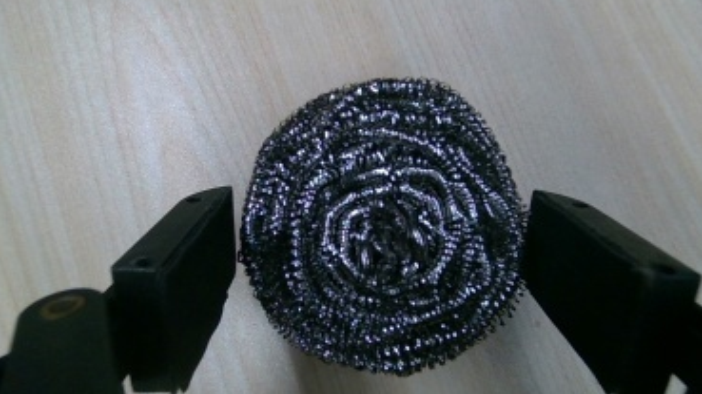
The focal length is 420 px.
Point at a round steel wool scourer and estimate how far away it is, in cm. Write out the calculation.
Position in the image: (381, 227)
Edges: (326, 93), (434, 363)
Size in the image = √((434 − 326)² + (363 − 93)²) = 291 px
Actual size ≈ 5.6 cm
Depth = focal length × actual size / size in the image = 420 × 5.6 / 291 = 8.1 cm
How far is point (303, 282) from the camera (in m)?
0.079
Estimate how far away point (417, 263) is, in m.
0.075
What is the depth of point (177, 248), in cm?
6.6
